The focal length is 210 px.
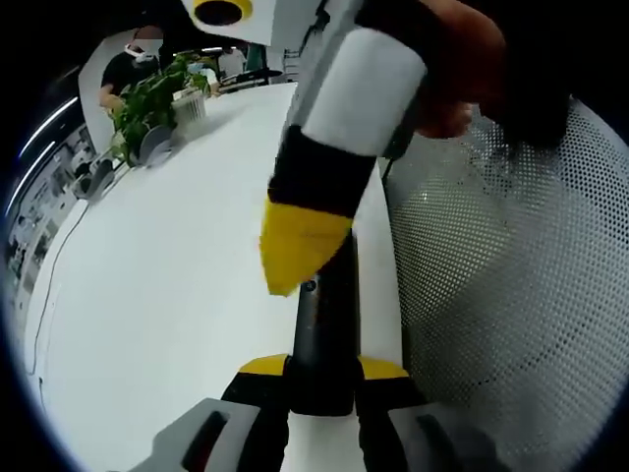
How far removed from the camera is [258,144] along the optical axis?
0.32 m

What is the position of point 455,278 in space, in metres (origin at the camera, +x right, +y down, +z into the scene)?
(0.090, 0.017, 0.123)

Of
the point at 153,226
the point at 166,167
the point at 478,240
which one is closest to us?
the point at 478,240

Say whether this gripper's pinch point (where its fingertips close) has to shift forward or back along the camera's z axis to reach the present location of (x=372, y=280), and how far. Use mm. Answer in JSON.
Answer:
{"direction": "forward", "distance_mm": 34}

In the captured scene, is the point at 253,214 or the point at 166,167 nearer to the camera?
the point at 253,214

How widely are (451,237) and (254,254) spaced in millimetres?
161

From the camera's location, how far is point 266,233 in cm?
5.7

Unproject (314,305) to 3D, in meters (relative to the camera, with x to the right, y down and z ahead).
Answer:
(-0.007, 0.033, 0.130)

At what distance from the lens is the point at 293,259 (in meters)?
0.07

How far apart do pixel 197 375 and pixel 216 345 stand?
2.9 centimetres

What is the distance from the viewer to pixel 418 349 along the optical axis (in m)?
0.13

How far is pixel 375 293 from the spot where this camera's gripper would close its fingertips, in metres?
0.05

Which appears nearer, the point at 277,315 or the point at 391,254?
the point at 277,315

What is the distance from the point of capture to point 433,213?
15.9 cm

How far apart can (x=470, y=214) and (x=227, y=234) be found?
0.21m

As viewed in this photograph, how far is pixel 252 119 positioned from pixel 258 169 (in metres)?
0.30

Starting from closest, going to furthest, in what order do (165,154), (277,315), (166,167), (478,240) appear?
(478,240) → (277,315) → (166,167) → (165,154)

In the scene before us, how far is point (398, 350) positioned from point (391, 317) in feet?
0.08

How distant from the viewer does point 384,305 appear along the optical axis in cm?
14.5

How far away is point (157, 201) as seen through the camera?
235 mm

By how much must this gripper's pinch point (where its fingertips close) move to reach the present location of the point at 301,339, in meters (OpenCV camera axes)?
(-0.012, 0.003, -0.004)

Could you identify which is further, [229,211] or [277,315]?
[229,211]

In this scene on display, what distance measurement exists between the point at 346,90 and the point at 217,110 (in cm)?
88.7

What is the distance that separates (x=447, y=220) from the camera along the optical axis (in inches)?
5.59

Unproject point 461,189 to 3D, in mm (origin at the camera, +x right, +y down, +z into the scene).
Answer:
(106, -50, 131)

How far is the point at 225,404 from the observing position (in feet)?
0.17

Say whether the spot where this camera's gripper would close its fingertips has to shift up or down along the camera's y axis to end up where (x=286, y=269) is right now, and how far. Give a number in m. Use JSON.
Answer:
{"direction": "up", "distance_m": 0.045}
